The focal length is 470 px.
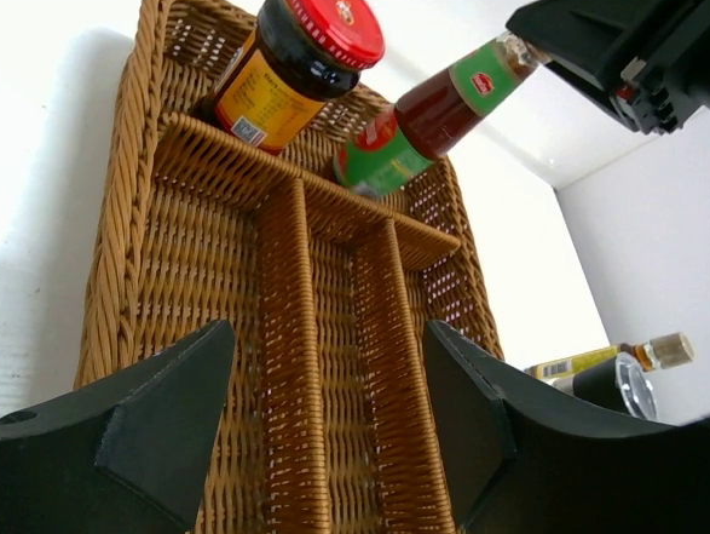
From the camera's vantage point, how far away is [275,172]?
294 millimetres

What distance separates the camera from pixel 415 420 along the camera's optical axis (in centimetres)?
29.1

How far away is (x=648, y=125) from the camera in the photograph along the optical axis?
10.22 inches

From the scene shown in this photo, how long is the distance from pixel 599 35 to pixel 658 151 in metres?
0.697

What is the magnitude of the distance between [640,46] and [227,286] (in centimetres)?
25.4

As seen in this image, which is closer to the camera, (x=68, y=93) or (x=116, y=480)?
(x=116, y=480)

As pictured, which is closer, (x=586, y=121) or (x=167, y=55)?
(x=167, y=55)

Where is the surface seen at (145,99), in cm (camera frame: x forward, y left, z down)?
(24.2, 10.9, -8.7)

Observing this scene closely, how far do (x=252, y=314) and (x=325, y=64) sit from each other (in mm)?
150

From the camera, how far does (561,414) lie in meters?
0.073

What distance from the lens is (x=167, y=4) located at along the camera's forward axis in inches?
11.17

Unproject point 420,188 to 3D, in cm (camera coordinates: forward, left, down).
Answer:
(46.4, -6.3, -7.6)

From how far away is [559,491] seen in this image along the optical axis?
0.055 meters

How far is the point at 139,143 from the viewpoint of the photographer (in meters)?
0.229

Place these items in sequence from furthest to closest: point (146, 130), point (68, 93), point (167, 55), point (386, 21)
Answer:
1. point (386, 21)
2. point (167, 55)
3. point (68, 93)
4. point (146, 130)

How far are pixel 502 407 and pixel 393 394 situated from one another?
23.9 cm

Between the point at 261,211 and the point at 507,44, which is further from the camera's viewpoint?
the point at 261,211

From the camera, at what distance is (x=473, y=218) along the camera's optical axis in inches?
23.20

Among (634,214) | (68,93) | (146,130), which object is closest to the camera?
(146,130)

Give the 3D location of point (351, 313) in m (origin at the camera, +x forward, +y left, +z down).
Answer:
(0.355, 0.003, 0.035)

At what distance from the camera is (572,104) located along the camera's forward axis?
72.6 cm

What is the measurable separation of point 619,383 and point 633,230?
0.575 meters

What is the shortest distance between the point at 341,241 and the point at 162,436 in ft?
0.937
